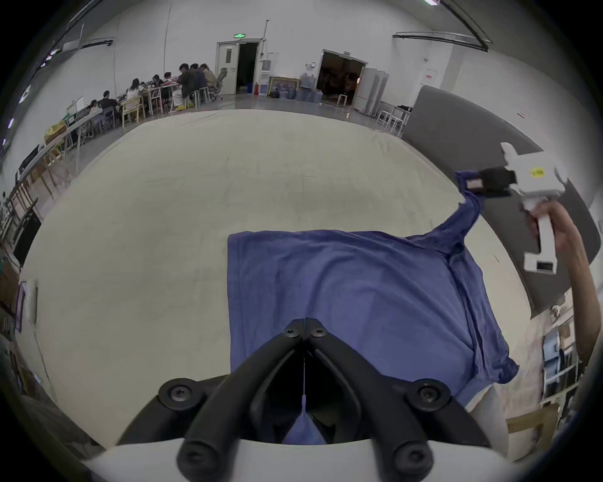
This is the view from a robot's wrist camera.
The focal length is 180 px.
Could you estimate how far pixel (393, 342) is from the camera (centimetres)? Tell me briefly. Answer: It's about 21.2 cm away.
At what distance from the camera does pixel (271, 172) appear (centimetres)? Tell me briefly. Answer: The camera is 42.8 cm from pixel (271, 172).
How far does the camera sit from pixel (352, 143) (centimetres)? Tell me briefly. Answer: Approximately 71.4 cm.
